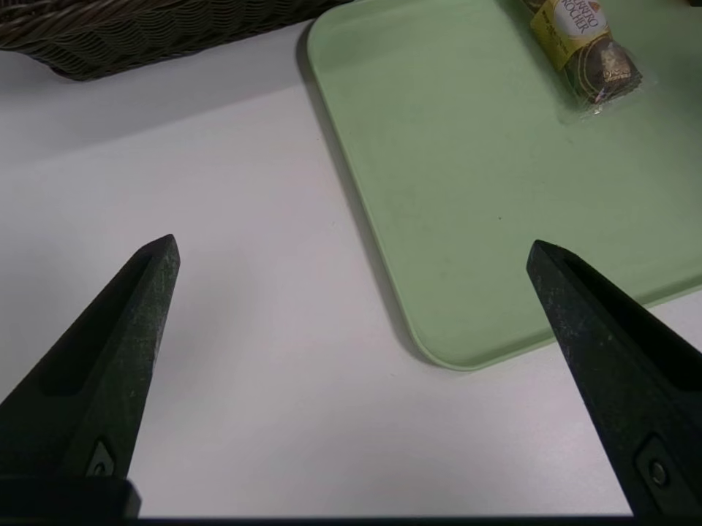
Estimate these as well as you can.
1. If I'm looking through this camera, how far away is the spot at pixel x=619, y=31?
~36.9 centimeters
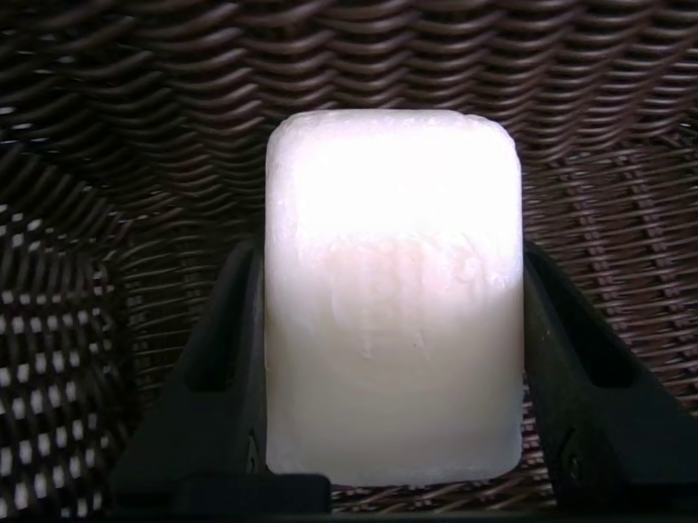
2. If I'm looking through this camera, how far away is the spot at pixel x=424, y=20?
~10.9 centimeters
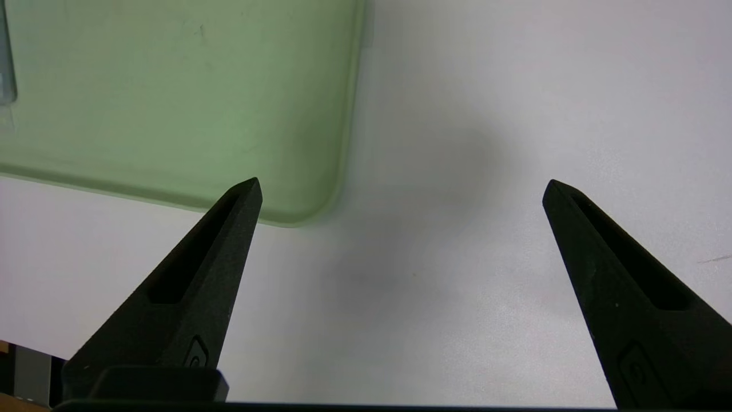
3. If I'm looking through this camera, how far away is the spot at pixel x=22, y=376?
~44.0 centimeters
